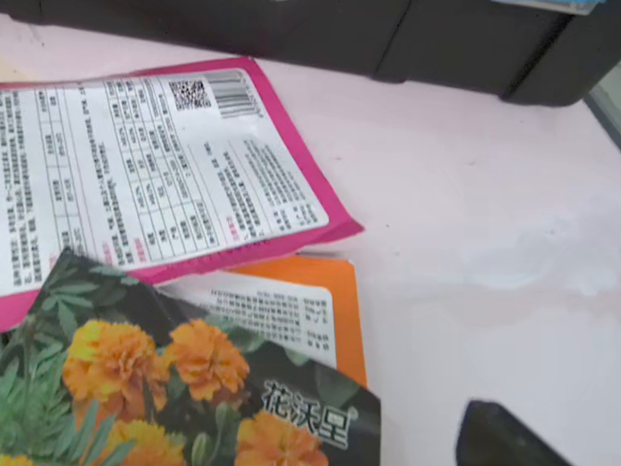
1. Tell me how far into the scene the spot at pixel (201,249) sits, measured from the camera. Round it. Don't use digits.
twenty centimetres
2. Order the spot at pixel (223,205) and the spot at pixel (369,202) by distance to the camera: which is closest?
the spot at pixel (223,205)
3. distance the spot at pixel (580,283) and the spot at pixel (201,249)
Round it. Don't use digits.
sixteen centimetres
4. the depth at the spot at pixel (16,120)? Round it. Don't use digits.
twenty centimetres
